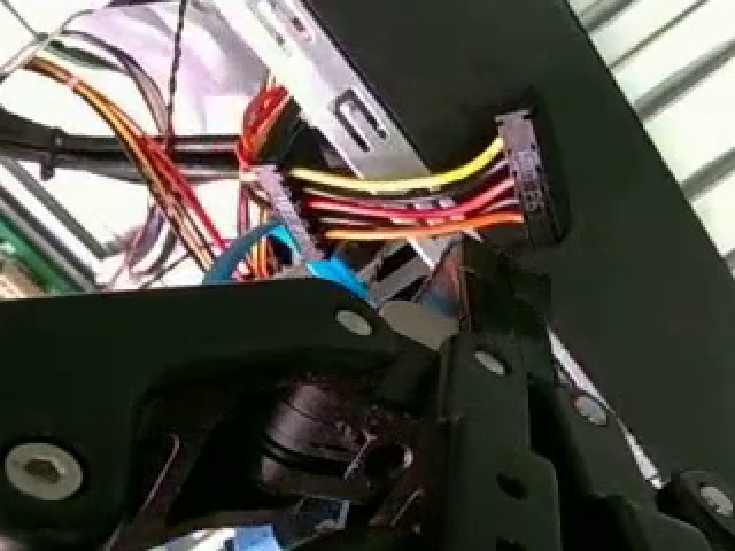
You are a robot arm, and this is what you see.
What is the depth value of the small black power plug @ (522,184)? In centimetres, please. roughly 15.9 cm
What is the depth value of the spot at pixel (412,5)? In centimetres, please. roughly 16.0 cm
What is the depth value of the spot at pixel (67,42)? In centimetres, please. roughly 31.6 cm
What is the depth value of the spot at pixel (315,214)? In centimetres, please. roughly 17.9 cm
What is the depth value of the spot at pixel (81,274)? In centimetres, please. roughly 35.8 cm
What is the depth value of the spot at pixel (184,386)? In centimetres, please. roughly 9.3 cm
